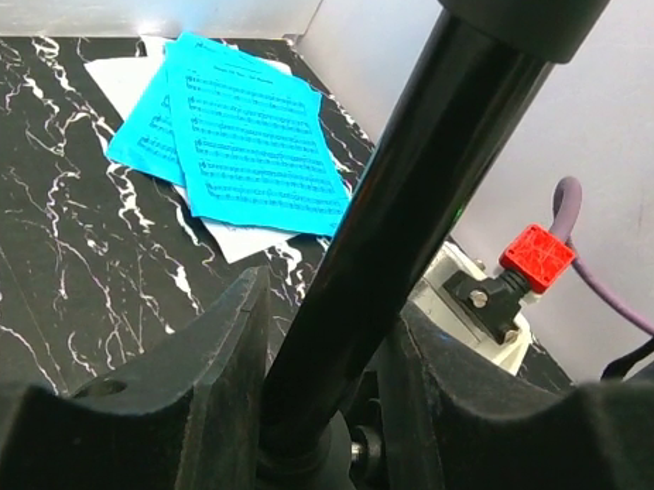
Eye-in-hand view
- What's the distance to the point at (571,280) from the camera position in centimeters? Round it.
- Around 67 cm.
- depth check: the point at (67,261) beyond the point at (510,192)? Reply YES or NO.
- NO.
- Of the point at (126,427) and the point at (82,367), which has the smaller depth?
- The point at (126,427).
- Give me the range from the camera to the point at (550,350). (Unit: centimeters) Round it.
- Around 71 cm.
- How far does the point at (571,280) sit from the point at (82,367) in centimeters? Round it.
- Around 55 cm.
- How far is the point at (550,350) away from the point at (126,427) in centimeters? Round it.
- Around 74 cm.
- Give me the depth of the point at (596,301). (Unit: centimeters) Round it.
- Around 66 cm.
